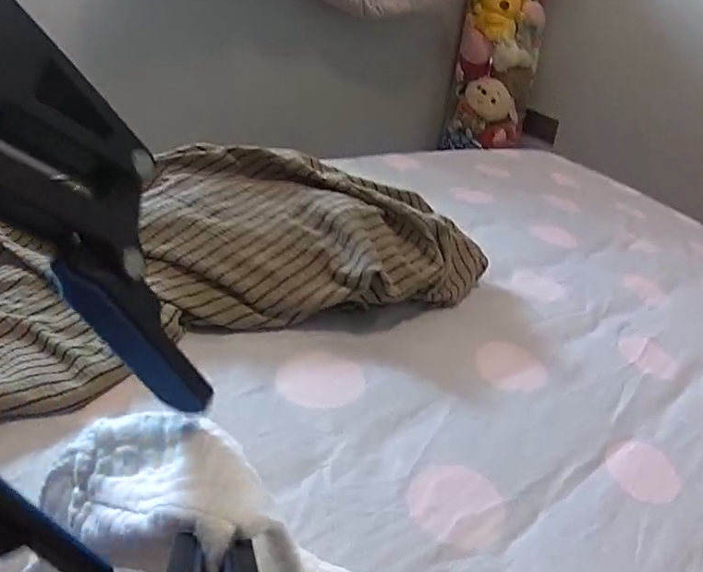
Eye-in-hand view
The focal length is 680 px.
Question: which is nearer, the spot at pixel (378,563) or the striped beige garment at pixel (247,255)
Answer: the spot at pixel (378,563)

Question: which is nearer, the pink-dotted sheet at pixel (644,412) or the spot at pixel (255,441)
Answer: the spot at pixel (255,441)

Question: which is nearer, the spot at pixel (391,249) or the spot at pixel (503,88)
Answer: the spot at pixel (391,249)

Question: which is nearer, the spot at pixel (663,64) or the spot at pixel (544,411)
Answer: the spot at pixel (544,411)

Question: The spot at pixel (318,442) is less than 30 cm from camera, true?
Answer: no

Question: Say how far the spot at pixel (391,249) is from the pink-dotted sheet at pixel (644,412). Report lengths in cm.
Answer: approximately 26.2 cm

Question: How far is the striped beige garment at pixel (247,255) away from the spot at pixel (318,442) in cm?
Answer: approximately 18.4 cm

